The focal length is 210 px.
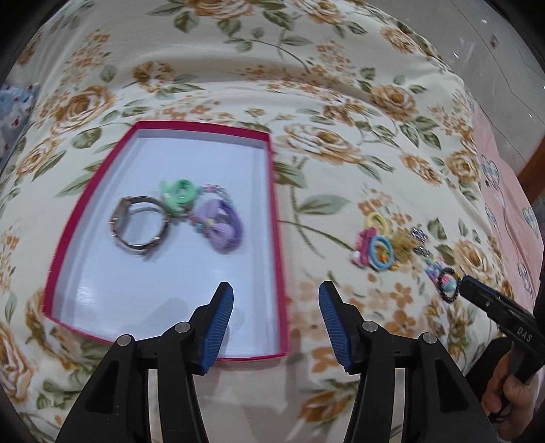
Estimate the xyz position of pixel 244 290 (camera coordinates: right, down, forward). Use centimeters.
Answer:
(-2.8, 4.9, 17.7)

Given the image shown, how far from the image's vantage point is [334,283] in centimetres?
19.4

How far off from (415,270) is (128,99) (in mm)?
604

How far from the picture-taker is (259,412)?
116mm

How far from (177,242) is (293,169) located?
18.3 cm

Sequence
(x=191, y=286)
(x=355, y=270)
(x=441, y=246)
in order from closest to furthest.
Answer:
1. (x=191, y=286)
2. (x=355, y=270)
3. (x=441, y=246)

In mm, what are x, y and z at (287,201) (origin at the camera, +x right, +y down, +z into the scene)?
(13, -38, 249)

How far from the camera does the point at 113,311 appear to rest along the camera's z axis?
0.13m

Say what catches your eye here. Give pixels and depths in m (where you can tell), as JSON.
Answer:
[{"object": "pink cloth", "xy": [504, 191]}, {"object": "green hair tie", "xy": [179, 196]}, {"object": "purple bow tie", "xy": [223, 228]}, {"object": "red-rimmed white tray", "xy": [277, 238], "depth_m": 0.190}, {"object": "watch", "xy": [138, 221], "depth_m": 0.183}]

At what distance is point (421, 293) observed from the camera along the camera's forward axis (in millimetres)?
204

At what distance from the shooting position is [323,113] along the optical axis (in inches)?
16.17

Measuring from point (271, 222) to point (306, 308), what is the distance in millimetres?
89

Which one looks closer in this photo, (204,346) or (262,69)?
(204,346)

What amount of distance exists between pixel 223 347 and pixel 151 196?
173 millimetres

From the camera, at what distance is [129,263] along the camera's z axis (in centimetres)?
15.8

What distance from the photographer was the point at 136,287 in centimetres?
15.0

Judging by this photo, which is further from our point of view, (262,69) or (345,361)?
(262,69)

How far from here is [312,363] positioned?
0.15 m
